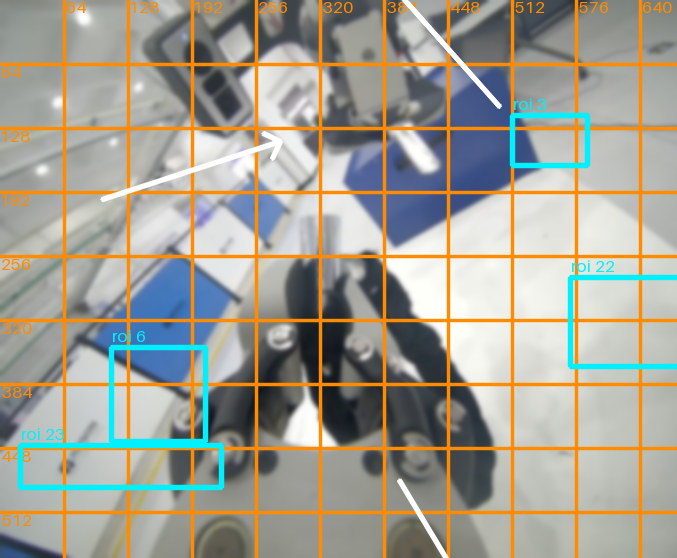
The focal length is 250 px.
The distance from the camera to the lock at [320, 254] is 12.1 centimeters.
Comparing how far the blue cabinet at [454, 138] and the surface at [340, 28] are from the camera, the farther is the blue cabinet at [454, 138].
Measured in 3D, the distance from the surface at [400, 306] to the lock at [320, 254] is 6.1 centimeters.
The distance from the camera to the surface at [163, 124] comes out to 485.9 centimeters.
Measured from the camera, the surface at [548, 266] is 36.7 centimeters away.
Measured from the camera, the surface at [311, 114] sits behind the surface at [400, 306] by 594.3 centimeters.
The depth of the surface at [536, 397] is 27.7 centimeters.
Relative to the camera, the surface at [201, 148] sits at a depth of 559.3 centimeters.
